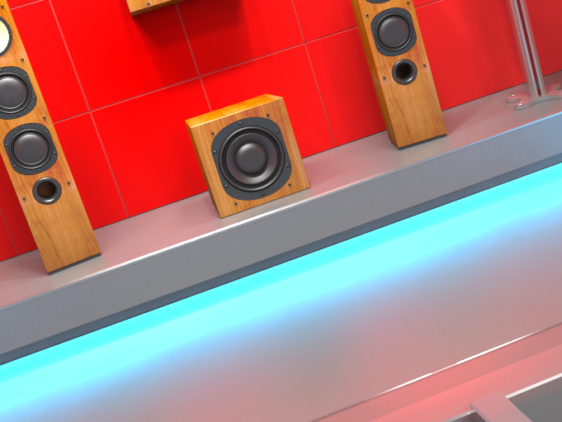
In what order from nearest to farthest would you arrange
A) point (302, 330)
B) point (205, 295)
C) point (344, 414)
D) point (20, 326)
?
1. point (344, 414)
2. point (302, 330)
3. point (20, 326)
4. point (205, 295)

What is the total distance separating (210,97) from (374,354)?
5.58 feet

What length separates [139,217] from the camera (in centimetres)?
322

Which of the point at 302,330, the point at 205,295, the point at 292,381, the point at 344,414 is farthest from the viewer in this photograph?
the point at 205,295

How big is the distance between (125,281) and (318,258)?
714 mm

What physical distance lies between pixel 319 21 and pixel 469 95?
0.82 m

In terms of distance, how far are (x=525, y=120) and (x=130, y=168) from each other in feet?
5.49

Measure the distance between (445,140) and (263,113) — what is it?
2.39 ft

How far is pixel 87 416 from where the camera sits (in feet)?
6.82

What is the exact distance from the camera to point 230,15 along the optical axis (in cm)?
320

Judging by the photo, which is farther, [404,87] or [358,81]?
[358,81]

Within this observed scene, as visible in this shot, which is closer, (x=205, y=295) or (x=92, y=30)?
(x=205, y=295)

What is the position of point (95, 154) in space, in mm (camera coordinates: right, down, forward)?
(-813, -250, 3205)

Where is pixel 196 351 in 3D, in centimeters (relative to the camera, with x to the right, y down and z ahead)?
(-26, 43, 228)

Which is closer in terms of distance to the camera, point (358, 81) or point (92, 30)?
point (92, 30)

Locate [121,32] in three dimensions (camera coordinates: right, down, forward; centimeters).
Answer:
(-69, -77, 313)

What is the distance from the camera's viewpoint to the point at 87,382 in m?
2.31

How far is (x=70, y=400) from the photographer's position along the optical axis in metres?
2.22

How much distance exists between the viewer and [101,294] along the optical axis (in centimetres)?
253

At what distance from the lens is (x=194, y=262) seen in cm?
257

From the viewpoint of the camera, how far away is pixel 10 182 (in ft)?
10.4

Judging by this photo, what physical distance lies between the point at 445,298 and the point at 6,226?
200cm

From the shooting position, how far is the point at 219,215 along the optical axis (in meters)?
2.74
